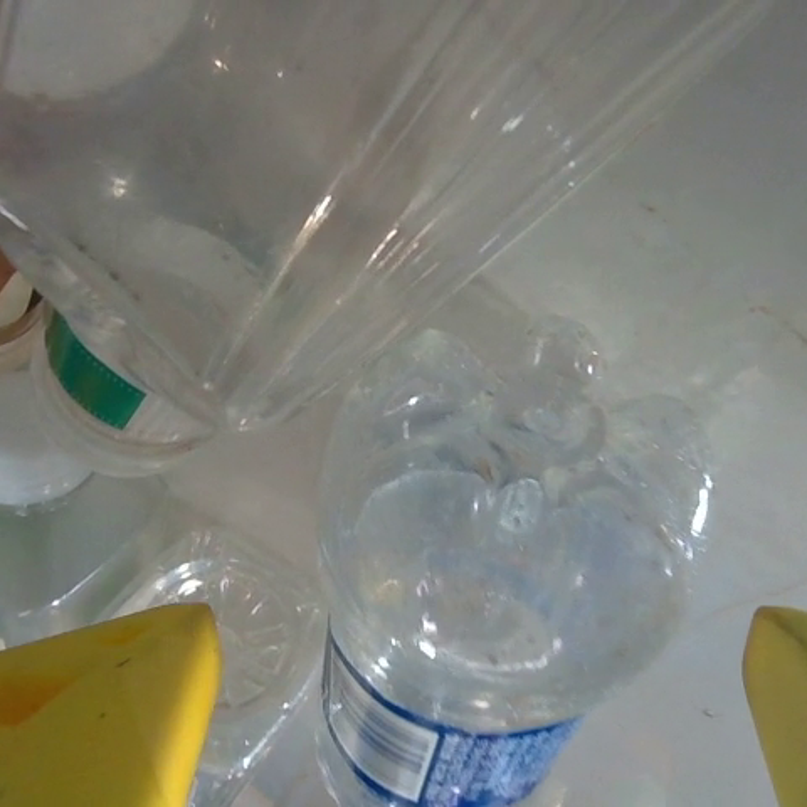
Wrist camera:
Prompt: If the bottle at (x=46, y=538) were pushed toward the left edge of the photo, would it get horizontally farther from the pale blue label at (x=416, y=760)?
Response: yes

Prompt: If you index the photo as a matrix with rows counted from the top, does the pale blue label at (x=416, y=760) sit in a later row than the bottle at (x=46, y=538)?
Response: yes

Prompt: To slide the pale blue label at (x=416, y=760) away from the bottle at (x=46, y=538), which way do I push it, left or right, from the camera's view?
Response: right

